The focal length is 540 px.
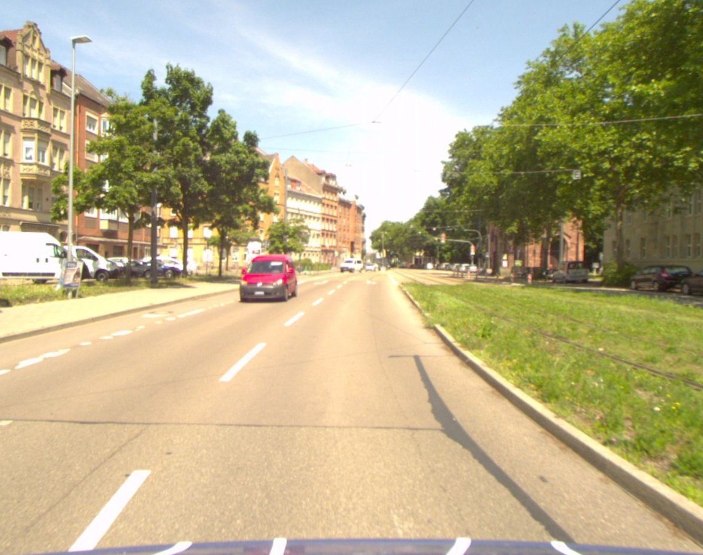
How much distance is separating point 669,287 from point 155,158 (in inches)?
1058

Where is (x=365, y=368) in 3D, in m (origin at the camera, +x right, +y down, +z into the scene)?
(0.13, 1.38, 8.33)

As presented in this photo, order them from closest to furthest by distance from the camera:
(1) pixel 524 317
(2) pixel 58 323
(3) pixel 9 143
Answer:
1. (2) pixel 58 323
2. (1) pixel 524 317
3. (3) pixel 9 143

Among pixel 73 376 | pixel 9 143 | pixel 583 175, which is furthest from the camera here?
pixel 9 143

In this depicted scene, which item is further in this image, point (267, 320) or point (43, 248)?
point (43, 248)

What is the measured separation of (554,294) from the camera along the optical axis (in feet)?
76.4

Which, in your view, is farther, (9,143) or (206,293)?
(9,143)

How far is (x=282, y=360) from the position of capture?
887cm

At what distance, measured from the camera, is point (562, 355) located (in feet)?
28.8

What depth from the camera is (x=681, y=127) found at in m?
20.1

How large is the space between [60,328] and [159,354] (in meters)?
4.11

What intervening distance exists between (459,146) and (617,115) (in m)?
38.1

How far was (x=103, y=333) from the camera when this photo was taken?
1193 cm

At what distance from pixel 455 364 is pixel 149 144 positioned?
20129 mm

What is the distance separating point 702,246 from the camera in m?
46.5

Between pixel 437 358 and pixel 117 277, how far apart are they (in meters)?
22.9

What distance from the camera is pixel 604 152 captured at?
35.0 m

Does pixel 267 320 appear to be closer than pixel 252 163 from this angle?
Yes

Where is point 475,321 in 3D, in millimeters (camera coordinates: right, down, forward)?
(2672, 981, 12832)

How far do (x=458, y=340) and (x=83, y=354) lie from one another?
264 inches

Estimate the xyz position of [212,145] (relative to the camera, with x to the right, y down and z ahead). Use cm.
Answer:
(-800, -745, 2962)

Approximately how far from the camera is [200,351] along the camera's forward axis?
973 cm

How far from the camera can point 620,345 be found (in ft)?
32.2
